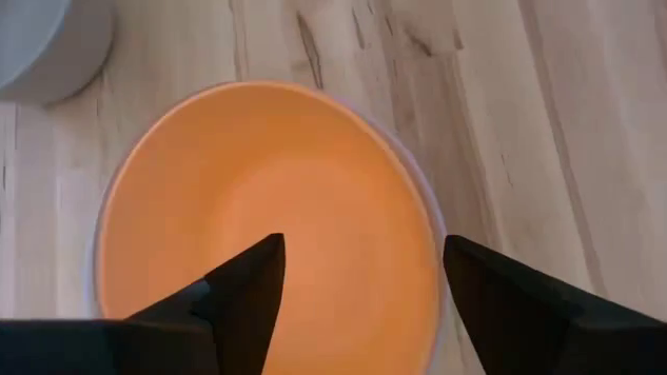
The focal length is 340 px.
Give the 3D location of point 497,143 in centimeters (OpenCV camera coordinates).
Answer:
(11.4, -3.0, 23.5)

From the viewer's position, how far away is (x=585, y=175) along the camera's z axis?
0.22m

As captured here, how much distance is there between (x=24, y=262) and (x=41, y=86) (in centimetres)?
15.0

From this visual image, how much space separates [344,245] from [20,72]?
0.27 metres

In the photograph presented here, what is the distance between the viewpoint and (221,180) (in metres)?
0.22

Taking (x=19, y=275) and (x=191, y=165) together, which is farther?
(x=19, y=275)

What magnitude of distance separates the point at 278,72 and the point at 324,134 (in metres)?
0.11

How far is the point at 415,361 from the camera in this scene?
0.474 feet

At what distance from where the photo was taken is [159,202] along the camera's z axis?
201 mm

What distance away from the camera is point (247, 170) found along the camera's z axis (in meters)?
0.22

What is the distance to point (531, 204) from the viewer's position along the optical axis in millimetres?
226

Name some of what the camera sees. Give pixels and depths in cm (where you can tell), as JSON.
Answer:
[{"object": "orange bowl", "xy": [250, 209], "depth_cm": 22.8}, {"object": "grey bowl", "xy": [44, 40]}]

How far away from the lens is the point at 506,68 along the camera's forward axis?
24.2 centimetres

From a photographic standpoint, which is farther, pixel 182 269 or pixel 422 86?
pixel 422 86

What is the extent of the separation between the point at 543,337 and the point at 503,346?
0.048 ft

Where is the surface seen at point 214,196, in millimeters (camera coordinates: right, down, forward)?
(-78, 6, 223)

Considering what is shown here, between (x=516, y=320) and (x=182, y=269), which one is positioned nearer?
(x=516, y=320)

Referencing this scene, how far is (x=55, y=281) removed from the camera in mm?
284
